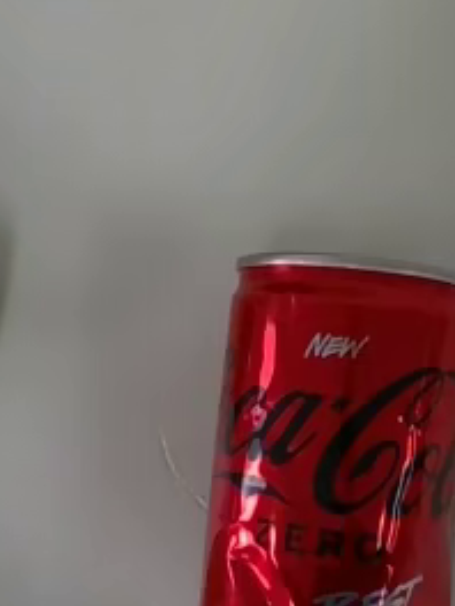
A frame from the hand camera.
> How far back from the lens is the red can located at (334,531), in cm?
roughly 16.0 cm
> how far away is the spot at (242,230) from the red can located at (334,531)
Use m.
roughly 0.090 m
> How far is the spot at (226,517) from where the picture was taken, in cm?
roughly 17.2 cm
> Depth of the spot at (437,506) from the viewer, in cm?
roughly 16.8 cm
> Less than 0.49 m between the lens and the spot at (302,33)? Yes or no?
yes
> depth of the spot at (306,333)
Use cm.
roughly 16.6 cm
